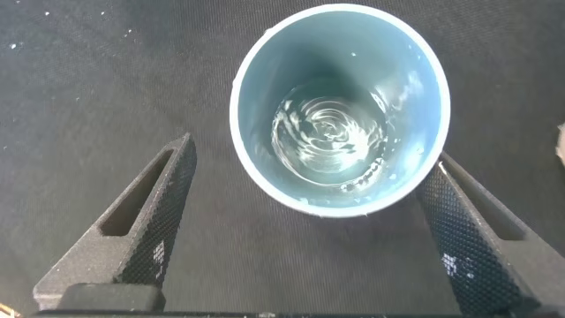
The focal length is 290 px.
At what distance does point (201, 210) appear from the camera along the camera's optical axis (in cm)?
20.2

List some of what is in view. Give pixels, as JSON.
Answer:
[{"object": "water", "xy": [328, 133]}]

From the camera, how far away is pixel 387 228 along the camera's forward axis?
7.45 inches

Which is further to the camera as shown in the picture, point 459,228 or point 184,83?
point 184,83

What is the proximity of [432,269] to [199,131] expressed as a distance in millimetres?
182

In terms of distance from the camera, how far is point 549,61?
0.601 ft

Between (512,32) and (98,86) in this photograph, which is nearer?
(512,32)

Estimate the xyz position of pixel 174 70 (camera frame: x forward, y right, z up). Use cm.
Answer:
(20.7, -7.7, 6.7)

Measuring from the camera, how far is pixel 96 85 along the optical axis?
0.21m

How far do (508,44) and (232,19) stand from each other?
0.610ft

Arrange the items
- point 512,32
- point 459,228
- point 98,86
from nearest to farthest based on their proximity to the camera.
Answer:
point 459,228 → point 512,32 → point 98,86

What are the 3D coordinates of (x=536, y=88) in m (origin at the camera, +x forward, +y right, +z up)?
(0.183, 0.166, 0.048)

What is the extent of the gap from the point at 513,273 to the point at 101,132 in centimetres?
24.2

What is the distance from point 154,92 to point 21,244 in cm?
15.6

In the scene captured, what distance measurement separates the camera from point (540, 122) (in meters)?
0.18

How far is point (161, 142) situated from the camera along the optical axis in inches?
8.11

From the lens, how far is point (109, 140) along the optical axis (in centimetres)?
21.0

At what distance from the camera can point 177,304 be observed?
20.2 centimetres
